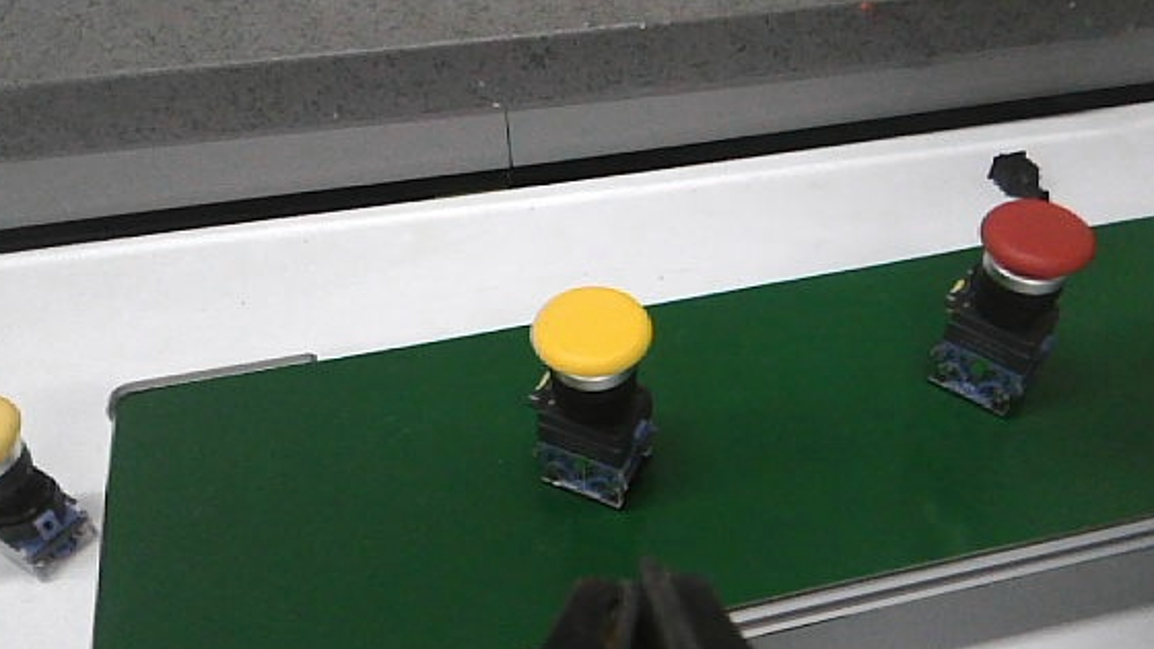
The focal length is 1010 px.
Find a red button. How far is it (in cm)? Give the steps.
Pixel: (1035, 240)
Opposite edges: (981, 240), (1095, 240)
Apparent size = 1095 - 981 = 114 px
Actual size ≈ 3.8 cm
Depth = focal length · actual size / apparent size = 1010 · 3.8 / 114 = 33.7 cm
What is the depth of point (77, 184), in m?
0.537
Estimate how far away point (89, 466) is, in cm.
46.0
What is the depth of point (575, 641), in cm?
9.6
